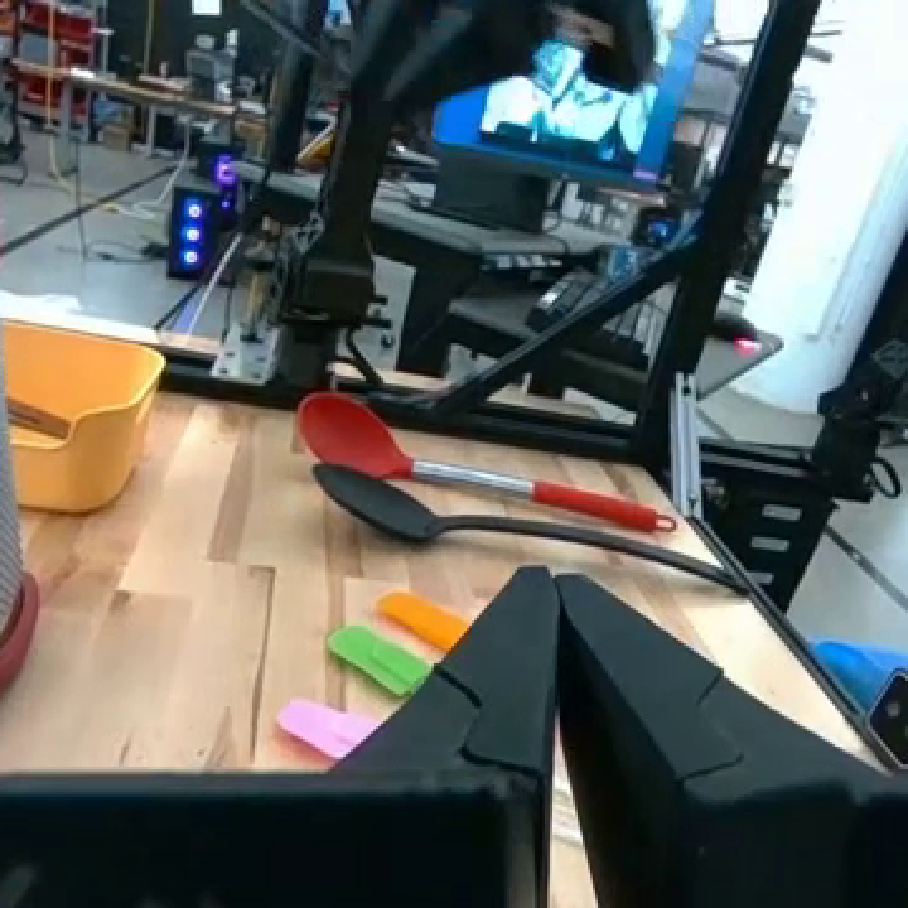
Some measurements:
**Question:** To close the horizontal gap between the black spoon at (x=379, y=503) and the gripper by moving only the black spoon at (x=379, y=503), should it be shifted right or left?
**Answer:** Right.

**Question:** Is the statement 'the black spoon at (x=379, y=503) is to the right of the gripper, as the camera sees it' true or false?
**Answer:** False.

